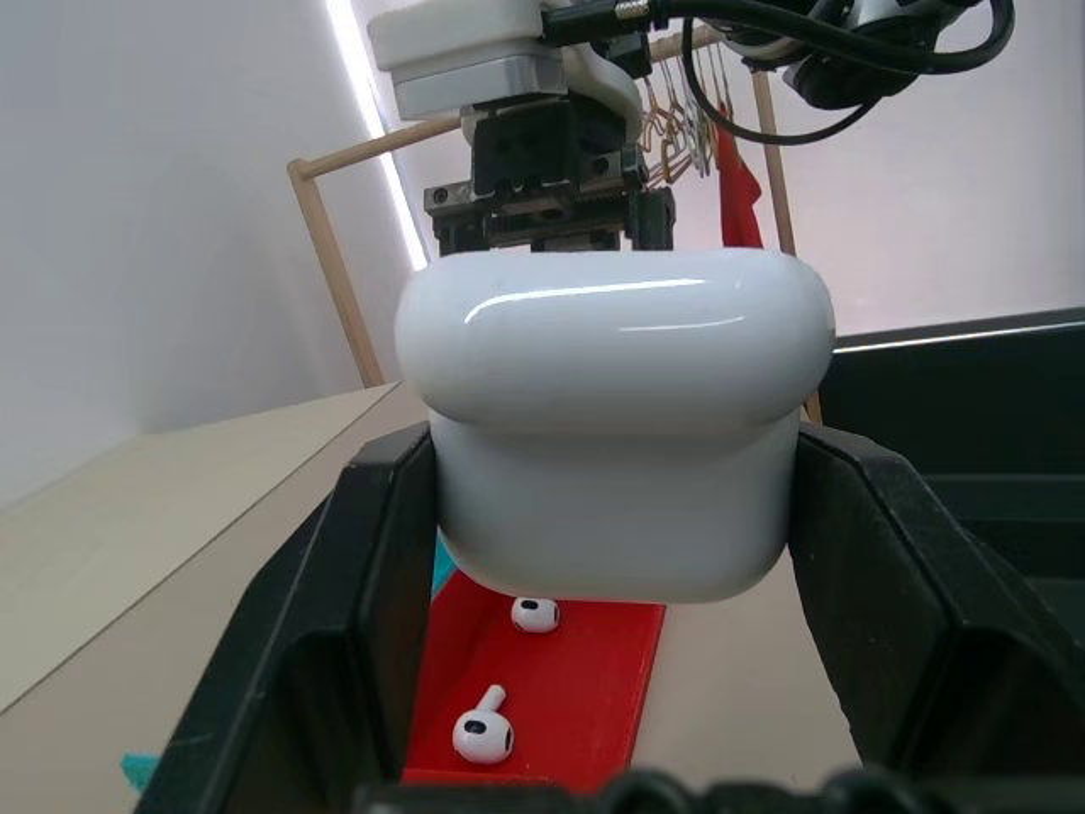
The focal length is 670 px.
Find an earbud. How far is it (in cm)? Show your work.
Pixel: (484, 733)
Edges: (456, 724), (509, 724)
Apparent span = 509 - 456 = 53 px
Real span ~ 1.6 cm
Depth = focal length * real span / apparent span = 670 * 1.6 / 53 = 20.2 cm
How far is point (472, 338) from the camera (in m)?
0.075
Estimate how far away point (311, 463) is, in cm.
56.1
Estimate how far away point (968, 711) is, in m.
0.061
